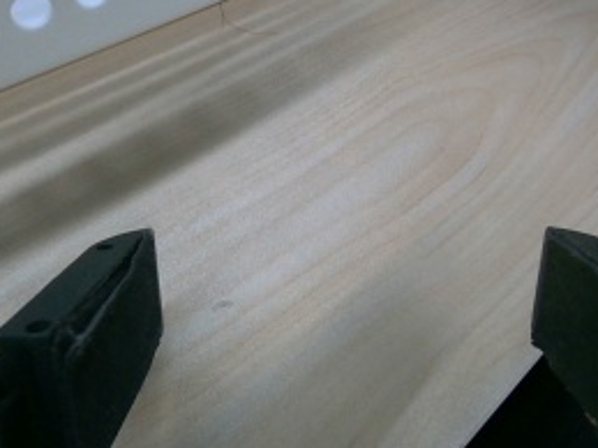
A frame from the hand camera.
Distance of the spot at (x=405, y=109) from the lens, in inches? 6.0
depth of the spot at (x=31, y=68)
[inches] 5.1
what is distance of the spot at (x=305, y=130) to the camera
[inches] 5.6
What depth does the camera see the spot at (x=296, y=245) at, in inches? 4.9
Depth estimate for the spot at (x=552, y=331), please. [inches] 3.5
